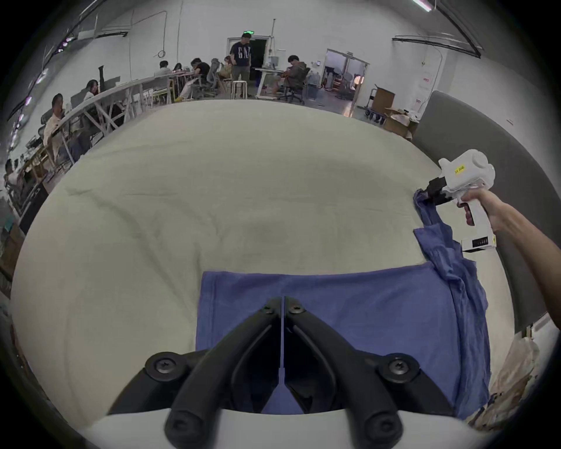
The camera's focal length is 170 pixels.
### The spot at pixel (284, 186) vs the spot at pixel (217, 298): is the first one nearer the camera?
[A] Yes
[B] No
[B] No

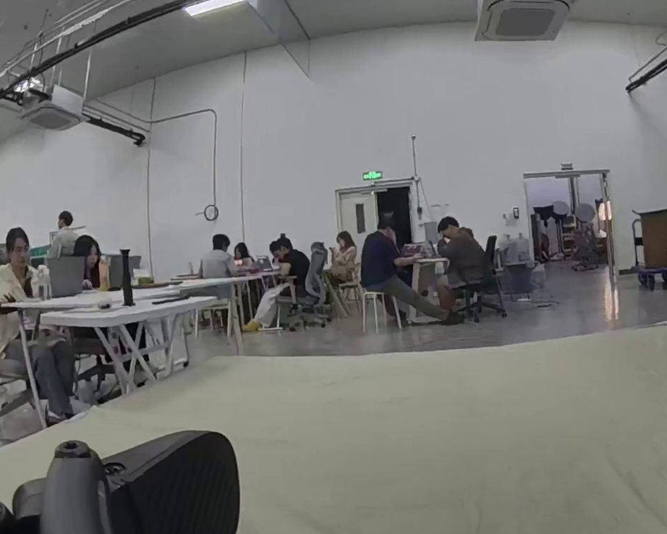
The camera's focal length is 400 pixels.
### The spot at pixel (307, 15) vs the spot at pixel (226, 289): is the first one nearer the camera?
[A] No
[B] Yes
[A] No

